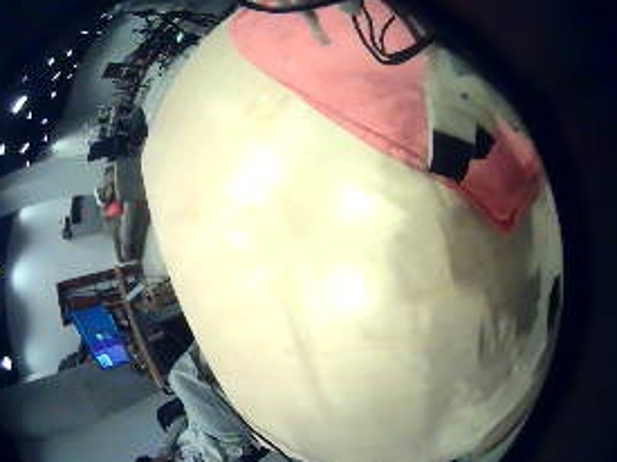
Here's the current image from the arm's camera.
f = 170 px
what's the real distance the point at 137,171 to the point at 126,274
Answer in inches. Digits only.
93.8

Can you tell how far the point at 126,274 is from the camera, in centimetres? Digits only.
219.9

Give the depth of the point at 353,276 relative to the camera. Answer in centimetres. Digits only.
10.7

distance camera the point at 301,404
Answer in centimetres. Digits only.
11.8

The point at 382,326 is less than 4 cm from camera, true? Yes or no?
no

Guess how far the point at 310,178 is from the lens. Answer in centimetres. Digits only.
11.9

